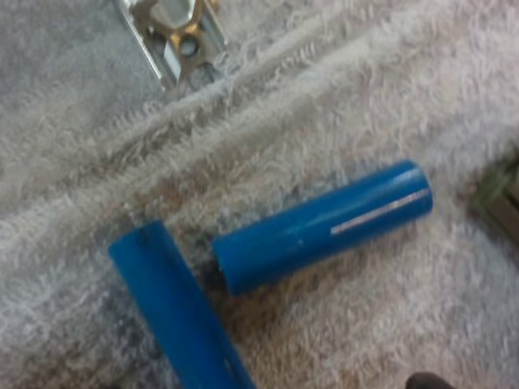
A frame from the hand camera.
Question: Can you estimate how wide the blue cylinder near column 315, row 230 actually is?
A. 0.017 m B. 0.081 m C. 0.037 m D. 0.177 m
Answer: A

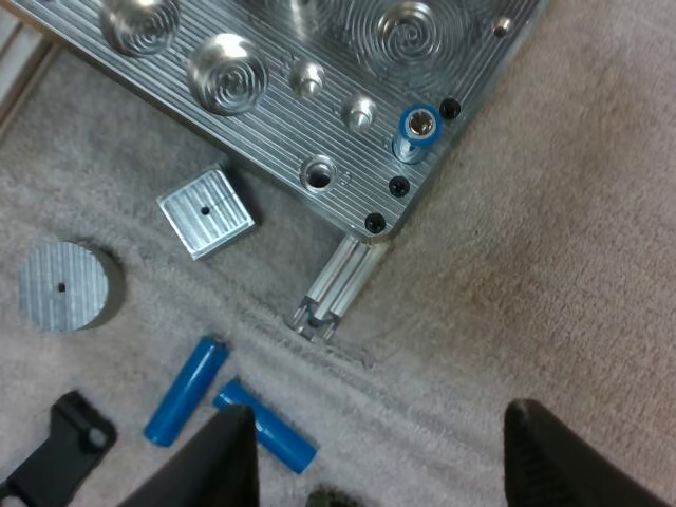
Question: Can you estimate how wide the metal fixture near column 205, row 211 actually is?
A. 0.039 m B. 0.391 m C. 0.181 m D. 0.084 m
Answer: A

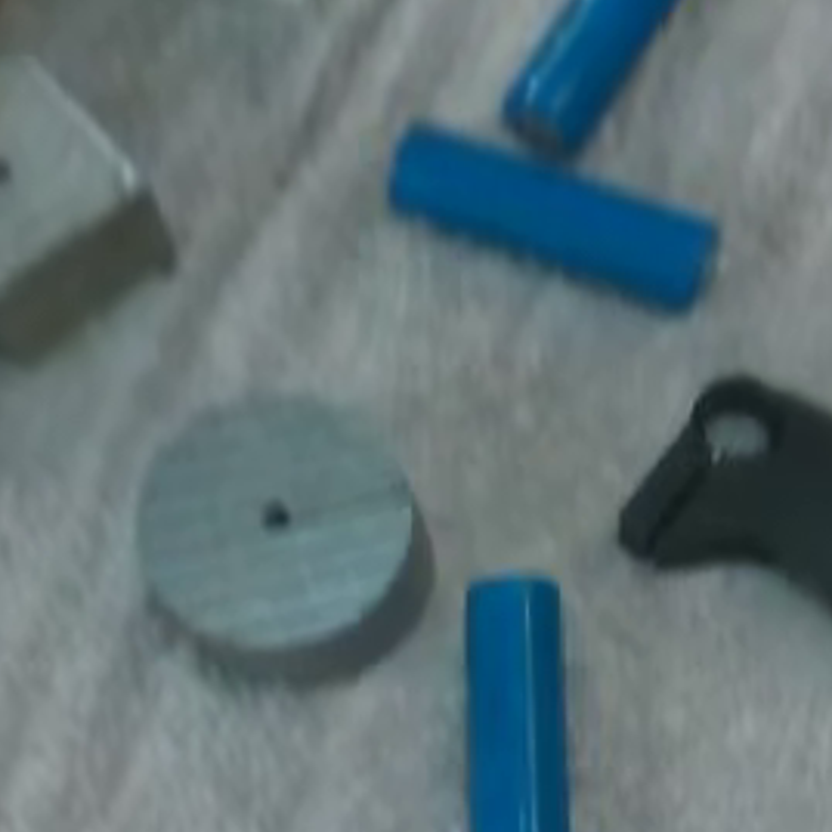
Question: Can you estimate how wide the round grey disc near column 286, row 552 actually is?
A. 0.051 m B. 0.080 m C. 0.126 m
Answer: A

